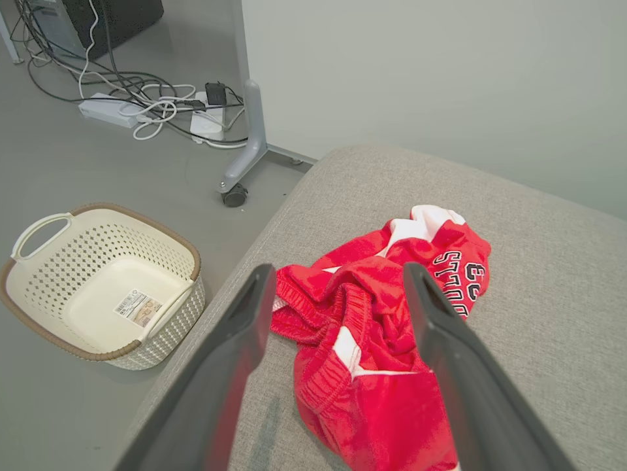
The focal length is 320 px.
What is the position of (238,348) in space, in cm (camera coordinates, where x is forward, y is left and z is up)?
(7.6, 1.7, -2.6)

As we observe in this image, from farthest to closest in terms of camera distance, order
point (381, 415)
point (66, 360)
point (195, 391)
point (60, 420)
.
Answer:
point (66, 360) → point (60, 420) → point (381, 415) → point (195, 391)

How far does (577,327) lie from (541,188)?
1.591ft

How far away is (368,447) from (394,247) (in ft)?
0.536

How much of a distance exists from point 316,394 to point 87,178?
1.012 m

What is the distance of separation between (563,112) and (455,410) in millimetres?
669

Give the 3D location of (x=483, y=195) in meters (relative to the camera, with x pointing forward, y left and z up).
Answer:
(0.387, -0.214, 0.050)

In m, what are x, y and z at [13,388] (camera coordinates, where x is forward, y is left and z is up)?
(0.614, 0.543, -0.277)

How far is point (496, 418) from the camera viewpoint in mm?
54

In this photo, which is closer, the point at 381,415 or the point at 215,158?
the point at 381,415

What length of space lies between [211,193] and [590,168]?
864 mm

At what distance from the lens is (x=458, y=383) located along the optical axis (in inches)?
2.53

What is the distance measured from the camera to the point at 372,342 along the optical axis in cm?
22.3

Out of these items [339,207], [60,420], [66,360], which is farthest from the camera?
[66,360]

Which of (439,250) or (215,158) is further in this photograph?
(215,158)

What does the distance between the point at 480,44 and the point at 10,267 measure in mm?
860

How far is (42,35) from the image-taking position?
4.193 feet

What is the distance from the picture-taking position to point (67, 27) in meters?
1.189

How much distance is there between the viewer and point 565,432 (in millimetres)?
219

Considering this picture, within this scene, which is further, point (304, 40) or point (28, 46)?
point (28, 46)

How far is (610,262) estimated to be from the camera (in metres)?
0.318

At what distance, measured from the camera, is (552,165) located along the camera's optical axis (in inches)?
23.52

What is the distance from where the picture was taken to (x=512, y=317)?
0.904ft
